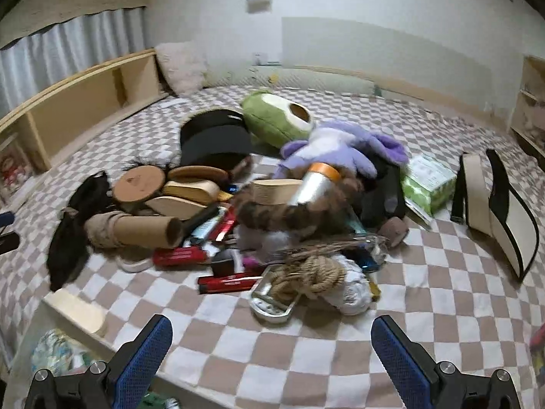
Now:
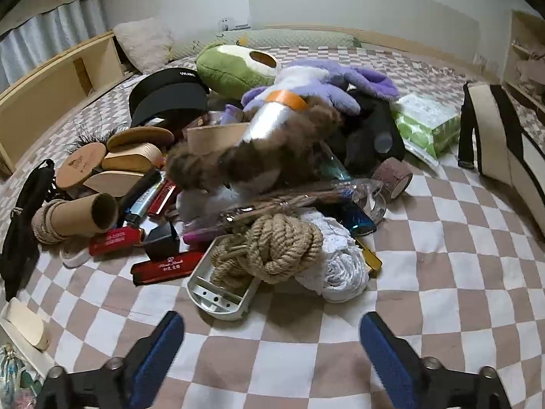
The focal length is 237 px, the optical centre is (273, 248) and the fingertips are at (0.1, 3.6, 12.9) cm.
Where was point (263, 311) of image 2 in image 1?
[300, 318]
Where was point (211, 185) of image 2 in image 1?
[272, 229]
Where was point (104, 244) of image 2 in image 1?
[170, 257]
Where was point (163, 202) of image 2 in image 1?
[224, 232]
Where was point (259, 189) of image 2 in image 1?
[302, 235]
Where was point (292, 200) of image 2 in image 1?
[328, 246]
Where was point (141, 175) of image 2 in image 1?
[203, 206]
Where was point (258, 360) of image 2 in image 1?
[297, 349]
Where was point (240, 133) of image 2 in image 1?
[292, 191]
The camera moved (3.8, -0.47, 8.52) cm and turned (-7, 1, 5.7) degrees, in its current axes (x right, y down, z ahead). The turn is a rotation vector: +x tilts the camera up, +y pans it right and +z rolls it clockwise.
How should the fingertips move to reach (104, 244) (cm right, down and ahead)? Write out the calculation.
Match in image 1: (170, 257)
Lens distortion: too large to triangulate
Estimated depth ≈ 20.4 cm
Right of the camera ≈ -17.8 cm
Down from the camera ≈ -0.5 cm
From the fingertips = (right, down, depth) - fingertips = (-17.8, -0.5, 20.4) - (0.1, 3.6, 12.9) = (-17.9, -4.1, 7.5) cm
Between the fingers? no
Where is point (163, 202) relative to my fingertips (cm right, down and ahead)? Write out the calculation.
Match in image 1: (224, 232)
Lens distortion: too large to triangulate
Estimated depth ≈ 22.3 cm
Right of the camera ≈ -11.3 cm
Down from the camera ≈ -4.8 cm
From the fingertips = (right, down, depth) - fingertips = (-11.3, -4.8, 22.3) - (0.1, 3.6, 12.9) = (-11.4, -8.4, 9.4) cm
Between the fingers? no
